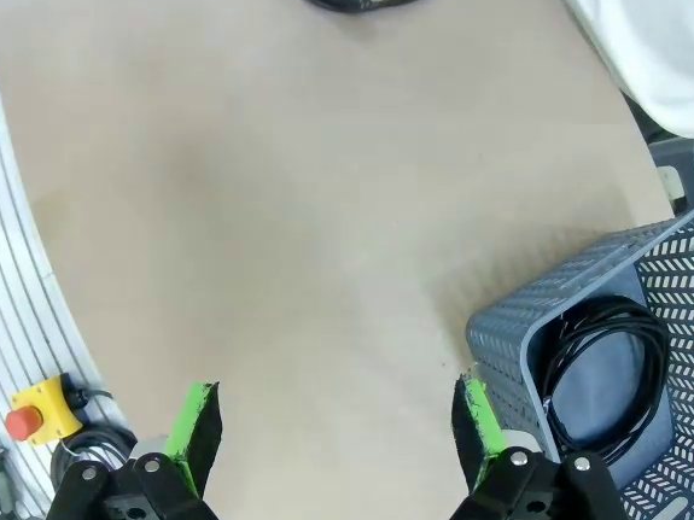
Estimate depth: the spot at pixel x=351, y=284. 36.0cm
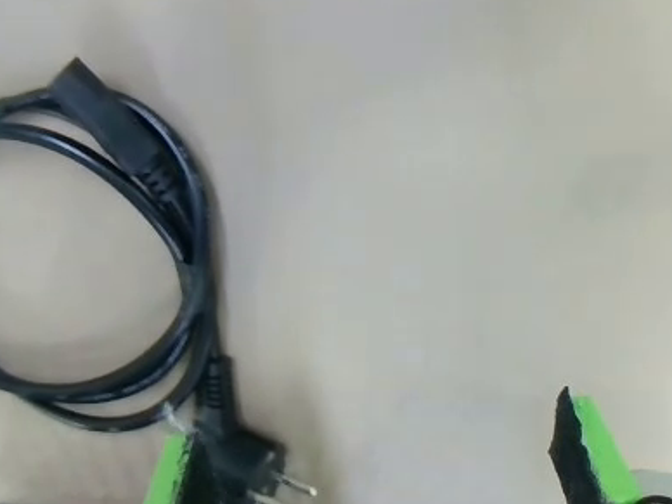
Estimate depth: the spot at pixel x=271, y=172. 22.7cm
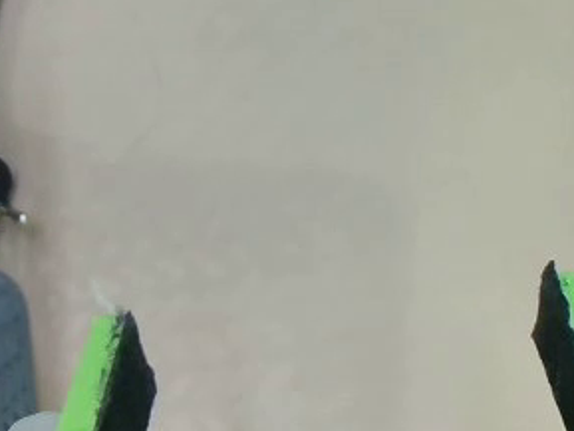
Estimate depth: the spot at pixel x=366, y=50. 28.6cm
